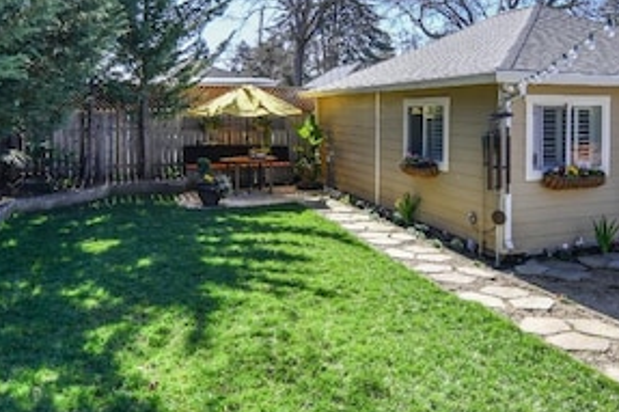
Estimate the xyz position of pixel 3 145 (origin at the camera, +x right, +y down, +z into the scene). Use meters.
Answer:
(-6.12, -1.31, 12.39)

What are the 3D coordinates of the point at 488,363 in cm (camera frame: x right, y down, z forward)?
(123, 104, 409)

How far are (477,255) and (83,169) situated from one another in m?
8.48

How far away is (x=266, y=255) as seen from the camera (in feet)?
23.5

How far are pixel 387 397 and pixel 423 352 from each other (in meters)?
0.73

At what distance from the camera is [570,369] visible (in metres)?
3.99

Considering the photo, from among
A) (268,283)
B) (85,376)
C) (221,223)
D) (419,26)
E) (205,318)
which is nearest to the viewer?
(85,376)

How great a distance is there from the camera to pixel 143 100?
41.3 feet

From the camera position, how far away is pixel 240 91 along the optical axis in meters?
12.0

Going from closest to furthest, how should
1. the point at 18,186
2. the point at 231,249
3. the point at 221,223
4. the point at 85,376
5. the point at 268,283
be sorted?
the point at 85,376, the point at 268,283, the point at 231,249, the point at 221,223, the point at 18,186

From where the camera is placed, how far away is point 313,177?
44.3 feet

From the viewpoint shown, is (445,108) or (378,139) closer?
(445,108)

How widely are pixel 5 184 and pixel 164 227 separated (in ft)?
16.5

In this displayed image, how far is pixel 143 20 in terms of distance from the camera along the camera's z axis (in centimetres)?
1221

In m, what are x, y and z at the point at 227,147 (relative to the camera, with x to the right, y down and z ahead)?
(-1.92, -1.48, 14.37)

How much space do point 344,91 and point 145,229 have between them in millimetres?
4749

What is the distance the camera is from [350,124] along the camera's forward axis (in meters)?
11.8

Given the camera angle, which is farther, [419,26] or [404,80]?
[419,26]

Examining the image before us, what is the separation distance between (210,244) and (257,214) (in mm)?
2354

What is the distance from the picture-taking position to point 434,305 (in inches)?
210

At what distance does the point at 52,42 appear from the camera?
838 cm

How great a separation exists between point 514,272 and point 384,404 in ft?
11.8

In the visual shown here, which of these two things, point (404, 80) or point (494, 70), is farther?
point (404, 80)
